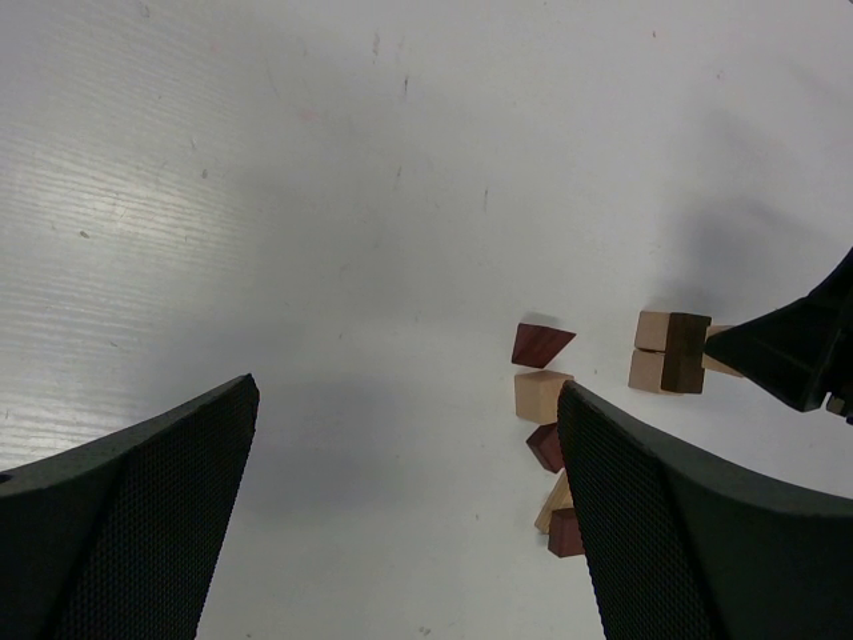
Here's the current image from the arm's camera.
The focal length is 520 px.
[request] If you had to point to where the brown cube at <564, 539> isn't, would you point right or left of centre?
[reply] left
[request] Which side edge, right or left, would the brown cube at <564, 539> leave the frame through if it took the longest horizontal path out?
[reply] left
